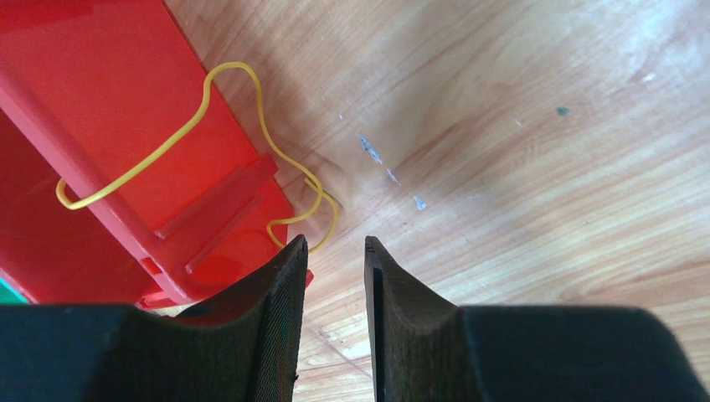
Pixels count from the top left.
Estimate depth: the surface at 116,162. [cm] 11.2 cm
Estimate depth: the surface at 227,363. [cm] 5.4 cm
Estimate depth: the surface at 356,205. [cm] 17.3 cm
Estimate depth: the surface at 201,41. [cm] 15.5 cm
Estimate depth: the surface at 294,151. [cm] 16.9 cm
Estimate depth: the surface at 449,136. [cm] 13.8 cm
